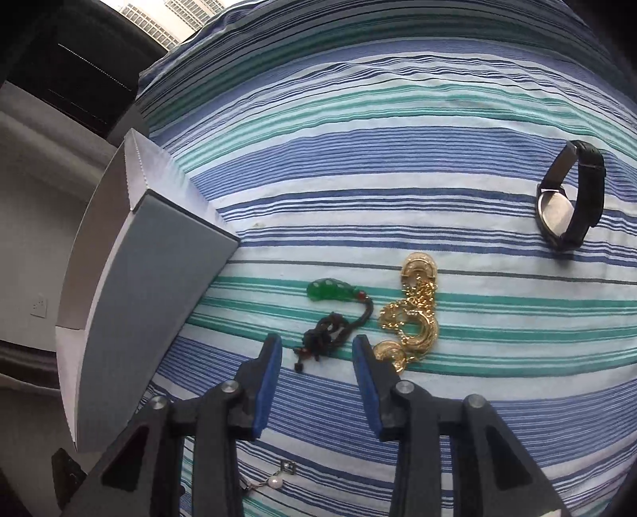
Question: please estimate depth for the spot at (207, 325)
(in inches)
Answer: 8.2 inches

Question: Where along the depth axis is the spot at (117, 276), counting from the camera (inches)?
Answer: 5.7 inches

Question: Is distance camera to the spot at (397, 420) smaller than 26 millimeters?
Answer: no

